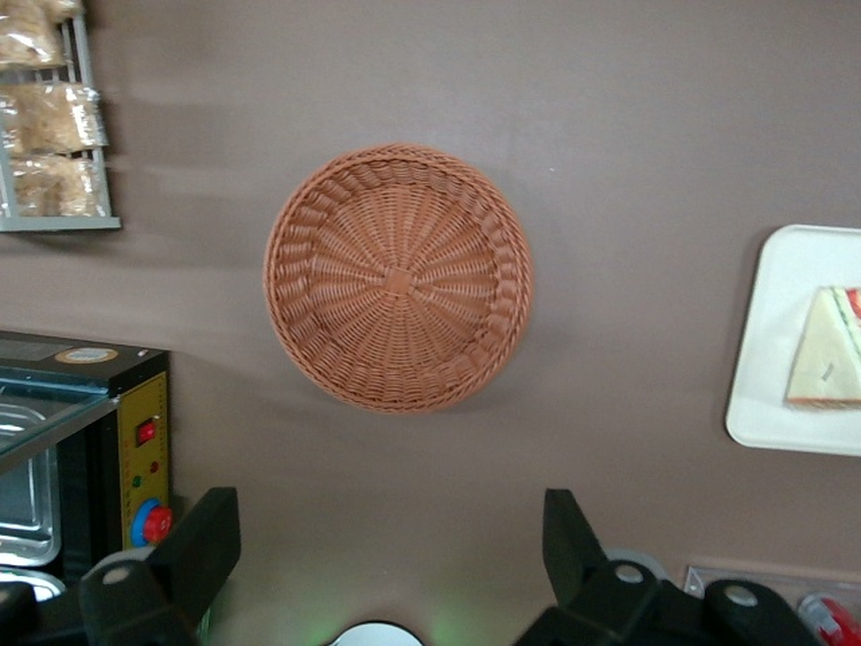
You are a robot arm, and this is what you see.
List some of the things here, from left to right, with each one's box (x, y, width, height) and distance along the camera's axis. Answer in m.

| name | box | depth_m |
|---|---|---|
| gray wire rack | [0, 15, 121, 218] | 0.572 |
| metal tray | [0, 400, 61, 167] | 0.576 |
| metal tray | [0, 568, 66, 34] | 0.590 |
| black yellow toaster oven | [0, 331, 172, 253] | 0.549 |
| plastic wrapped bread | [3, 82, 103, 71] | 0.550 |
| plastic wrapped bread | [11, 157, 48, 60] | 0.558 |
| plastic wrapped bread | [46, 156, 60, 61] | 0.569 |
| round wicker basket | [264, 144, 267, 269] | 0.607 |
| white square plate | [726, 225, 135, 230] | 0.586 |

